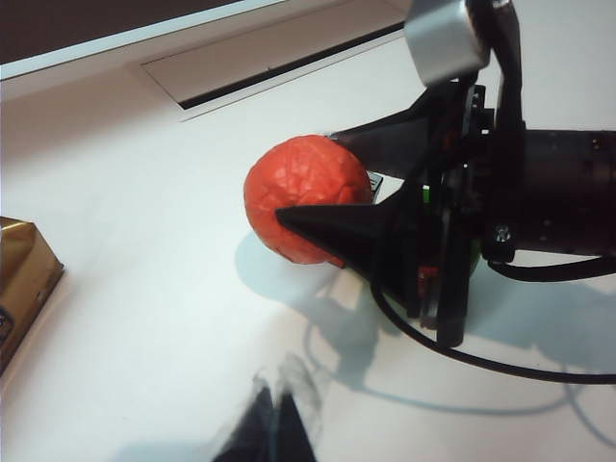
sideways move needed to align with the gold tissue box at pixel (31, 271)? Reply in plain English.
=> Maybe 6.9 inches to the left.
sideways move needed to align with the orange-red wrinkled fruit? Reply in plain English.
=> Maybe 0.1 inches to the right.
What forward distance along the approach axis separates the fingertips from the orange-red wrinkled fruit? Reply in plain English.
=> Something like 6.0 inches.
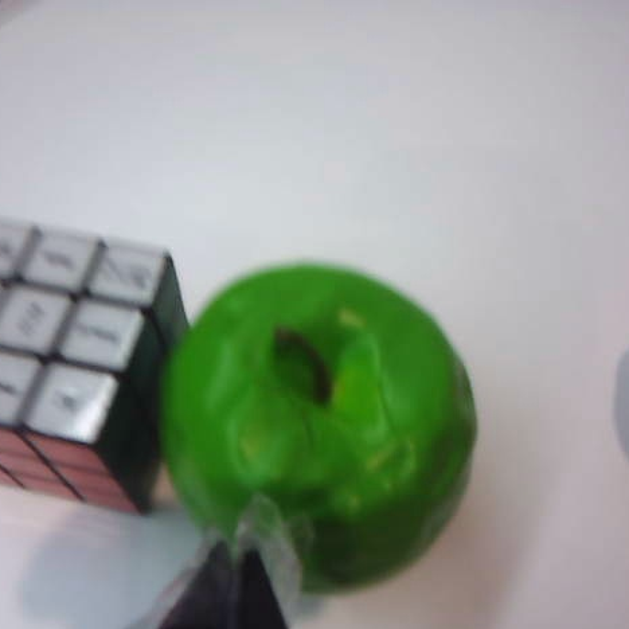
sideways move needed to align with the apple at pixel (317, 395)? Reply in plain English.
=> Maybe 0.6 inches to the right.
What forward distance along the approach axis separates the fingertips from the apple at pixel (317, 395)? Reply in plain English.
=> Something like 1.8 inches.
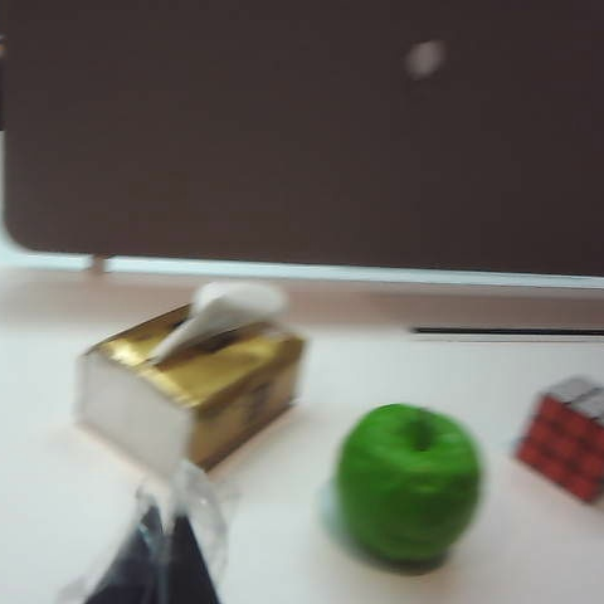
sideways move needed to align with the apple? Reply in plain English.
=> Maybe 4.1 inches to the right.
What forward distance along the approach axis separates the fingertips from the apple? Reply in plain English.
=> Something like 6.1 inches.
